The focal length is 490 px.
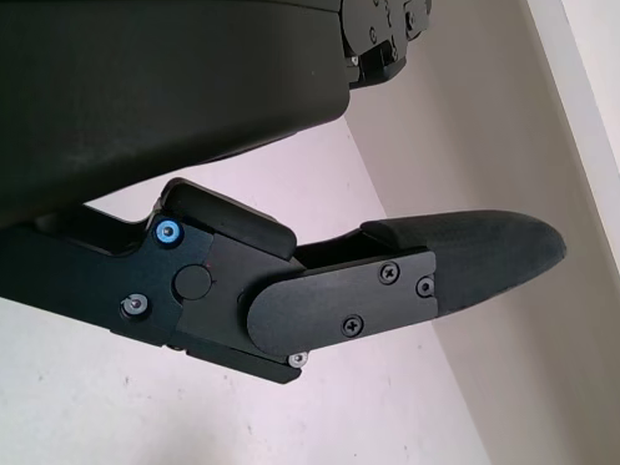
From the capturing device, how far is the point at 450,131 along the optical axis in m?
0.514

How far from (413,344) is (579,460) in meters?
0.285

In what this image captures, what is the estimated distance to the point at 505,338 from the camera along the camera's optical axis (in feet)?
1.856

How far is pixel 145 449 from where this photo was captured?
21.8cm

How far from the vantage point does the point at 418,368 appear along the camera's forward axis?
0.494 m

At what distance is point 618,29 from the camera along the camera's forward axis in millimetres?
407

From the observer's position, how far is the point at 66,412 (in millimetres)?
194

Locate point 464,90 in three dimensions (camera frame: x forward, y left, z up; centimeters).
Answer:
(49.1, -15.6, 14.4)

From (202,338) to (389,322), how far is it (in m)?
0.033

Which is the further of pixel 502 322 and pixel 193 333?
pixel 502 322

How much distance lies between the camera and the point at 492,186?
517 millimetres

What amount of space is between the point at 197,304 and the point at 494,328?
54.9cm

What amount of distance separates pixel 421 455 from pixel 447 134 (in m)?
0.317

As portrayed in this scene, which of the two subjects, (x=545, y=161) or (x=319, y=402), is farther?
(x=545, y=161)

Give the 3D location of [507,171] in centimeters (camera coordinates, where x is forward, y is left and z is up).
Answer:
(50.3, -20.3, 6.3)

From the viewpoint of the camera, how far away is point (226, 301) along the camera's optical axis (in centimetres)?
8.0

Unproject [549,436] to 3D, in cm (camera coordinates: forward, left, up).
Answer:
(59.3, -28.9, -24.7)

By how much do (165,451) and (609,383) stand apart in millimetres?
507

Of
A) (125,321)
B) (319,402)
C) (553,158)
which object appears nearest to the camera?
(125,321)

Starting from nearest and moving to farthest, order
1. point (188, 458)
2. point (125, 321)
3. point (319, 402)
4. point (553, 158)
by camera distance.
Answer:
point (125, 321) → point (188, 458) → point (319, 402) → point (553, 158)

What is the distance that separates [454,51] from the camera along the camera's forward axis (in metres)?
0.481

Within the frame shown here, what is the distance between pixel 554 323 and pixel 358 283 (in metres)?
0.532
